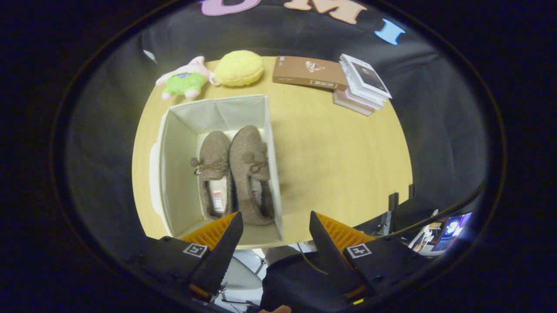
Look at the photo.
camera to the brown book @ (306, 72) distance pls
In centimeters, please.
39.6 centimeters

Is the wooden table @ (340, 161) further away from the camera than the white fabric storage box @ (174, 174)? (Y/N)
Y

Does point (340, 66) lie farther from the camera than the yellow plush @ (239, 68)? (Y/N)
Y

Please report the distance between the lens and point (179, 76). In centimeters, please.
26.9 centimeters

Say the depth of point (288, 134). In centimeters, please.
39.9 centimeters

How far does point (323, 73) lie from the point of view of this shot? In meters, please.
0.398 meters

